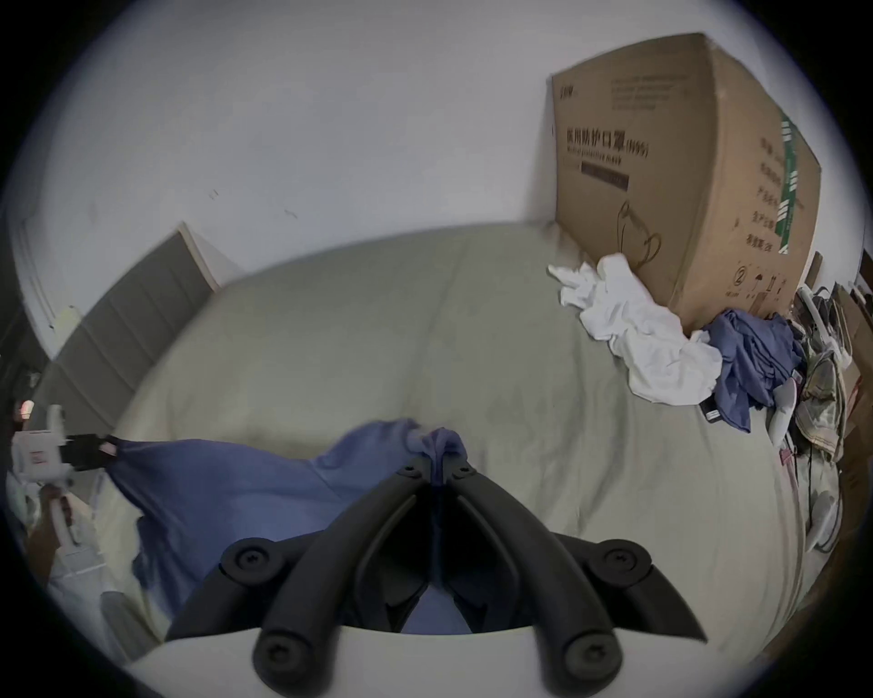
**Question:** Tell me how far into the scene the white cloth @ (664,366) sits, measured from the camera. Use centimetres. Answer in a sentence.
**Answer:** The z-distance from the camera to the white cloth @ (664,366) is 25.6 cm.

